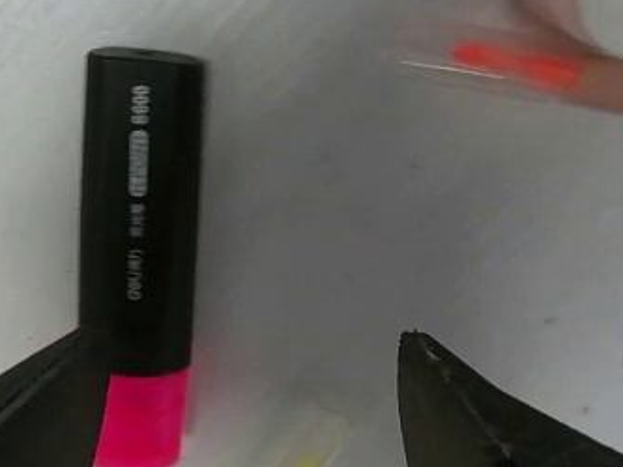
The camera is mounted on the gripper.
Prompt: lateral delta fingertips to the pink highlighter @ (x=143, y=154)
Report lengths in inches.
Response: left: 0.9 inches

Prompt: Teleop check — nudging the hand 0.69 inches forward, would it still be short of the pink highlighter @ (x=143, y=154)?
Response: yes

